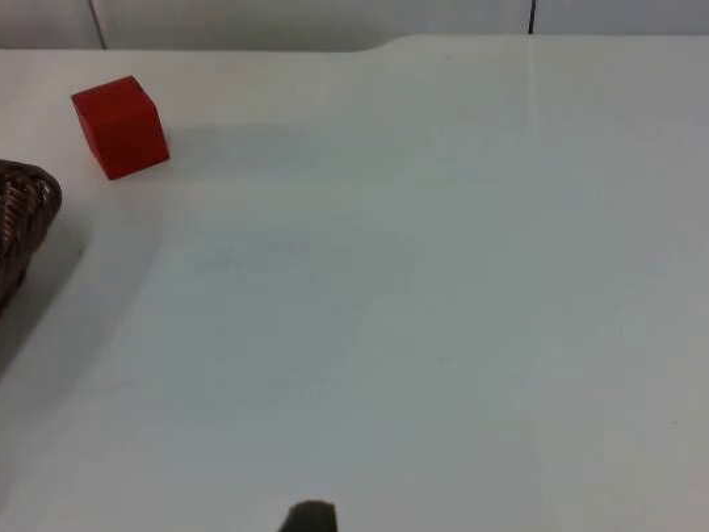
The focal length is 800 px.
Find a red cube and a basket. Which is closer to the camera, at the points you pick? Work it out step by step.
Red cube: pixel (117, 114), depth ≈ 57.9 cm
Basket: pixel (7, 202), depth ≈ 51.9 cm
Depths: 51.9 < 57.9
Closer to the camera: basket
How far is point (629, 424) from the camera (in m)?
0.453
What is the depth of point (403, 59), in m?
0.705
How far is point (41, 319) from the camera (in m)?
0.519
